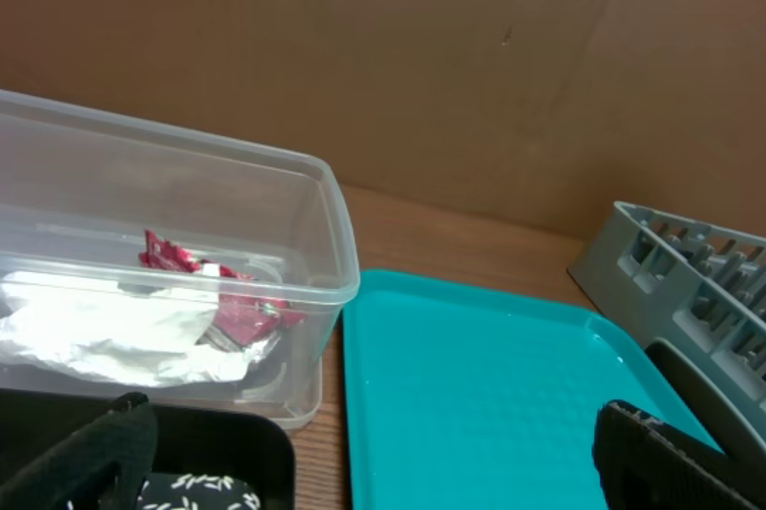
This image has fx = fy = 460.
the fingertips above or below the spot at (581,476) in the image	Above.
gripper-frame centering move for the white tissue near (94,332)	6 in to the left / 3 in down.
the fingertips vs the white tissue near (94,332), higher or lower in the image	Lower.
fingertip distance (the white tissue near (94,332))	8 in.
